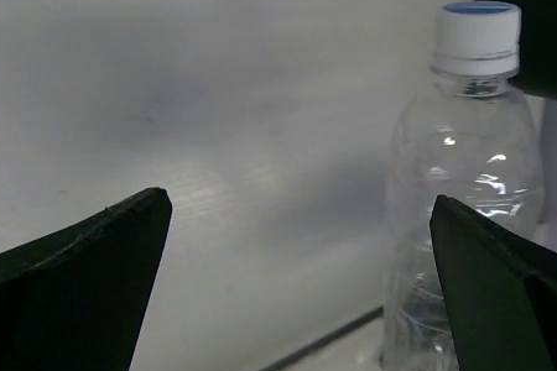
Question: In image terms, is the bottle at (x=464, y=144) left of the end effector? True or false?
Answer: false

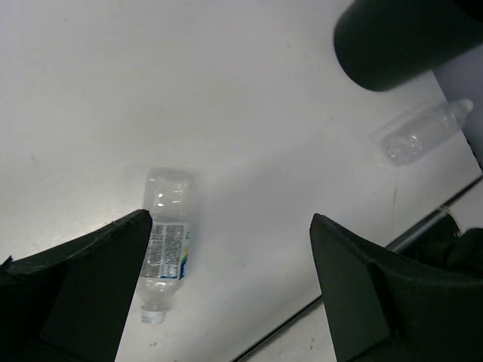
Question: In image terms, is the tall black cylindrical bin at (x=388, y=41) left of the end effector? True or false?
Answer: false

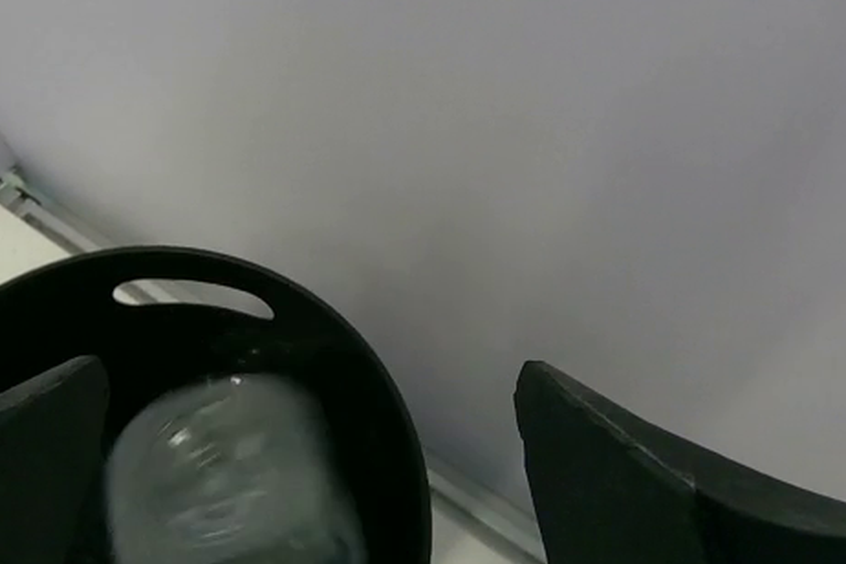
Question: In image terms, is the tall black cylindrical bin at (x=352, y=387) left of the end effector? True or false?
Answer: false

